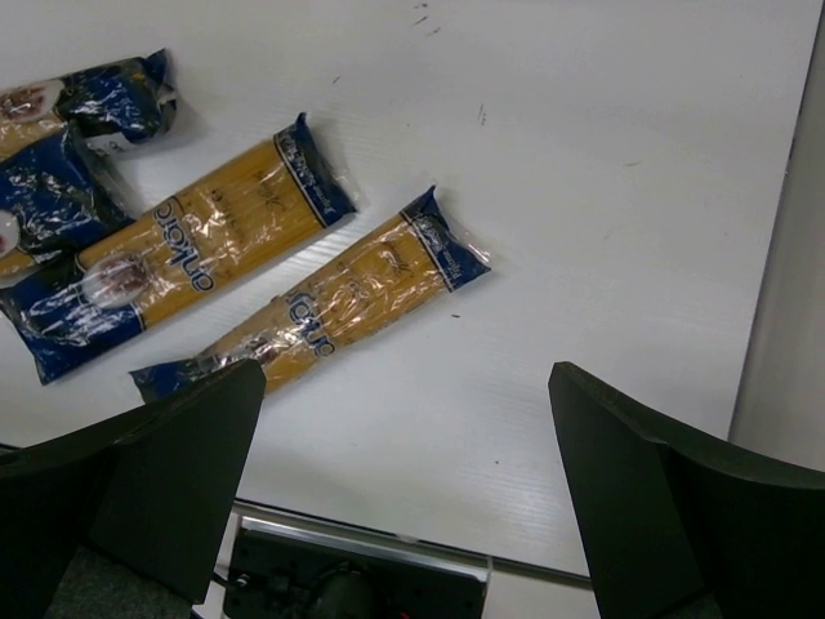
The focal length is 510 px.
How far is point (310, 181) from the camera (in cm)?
37.5
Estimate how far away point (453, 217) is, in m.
0.398
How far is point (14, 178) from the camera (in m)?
0.381
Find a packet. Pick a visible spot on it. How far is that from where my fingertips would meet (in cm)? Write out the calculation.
Where the fingertips would meet: at (404, 371), depth ≈ 14.9 cm
Packet: at (253, 209), depth ≈ 37.8 cm
Ahead = object depth − fingertip depth = 37.8 − 14.9 = 22.9 cm
Right of the fingertips ≈ -12.2 cm
Down from the fingertips ≈ -9.1 cm
Distance = √(ahead² + right² + down²) = √(22.9² + (-12.2)² + (-9.1)²) = 27.5 cm
